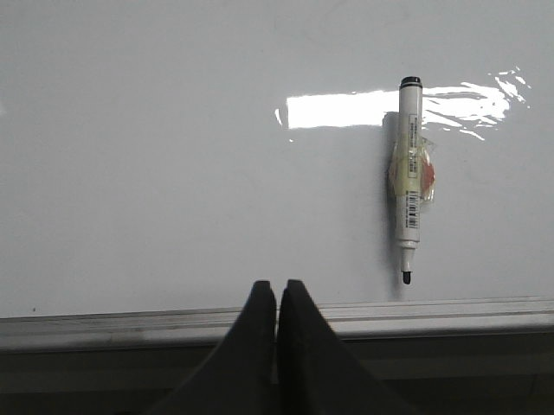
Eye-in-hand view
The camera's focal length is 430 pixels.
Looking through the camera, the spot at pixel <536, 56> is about 335 mm away.
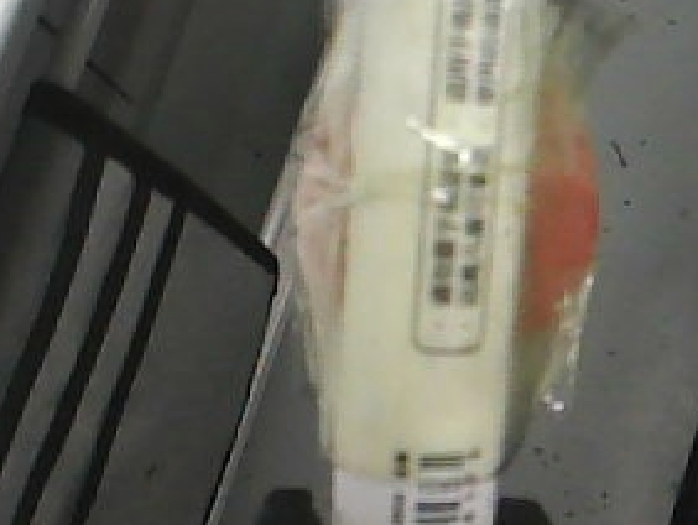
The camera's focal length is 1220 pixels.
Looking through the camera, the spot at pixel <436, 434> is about 101 mm away.
